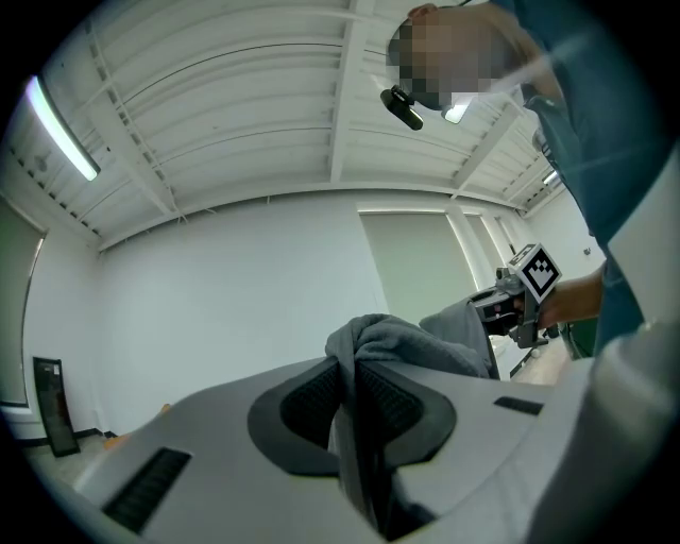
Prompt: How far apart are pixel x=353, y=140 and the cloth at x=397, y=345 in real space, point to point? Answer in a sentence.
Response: It comes to 1.82 m.

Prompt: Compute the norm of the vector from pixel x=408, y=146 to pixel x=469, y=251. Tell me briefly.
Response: 1.64 m

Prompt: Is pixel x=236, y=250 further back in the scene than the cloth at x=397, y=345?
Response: Yes.

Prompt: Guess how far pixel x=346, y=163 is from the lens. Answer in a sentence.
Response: It's roughly 1.55 m from the lens.

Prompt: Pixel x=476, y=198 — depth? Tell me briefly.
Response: Approximately 2.31 m.

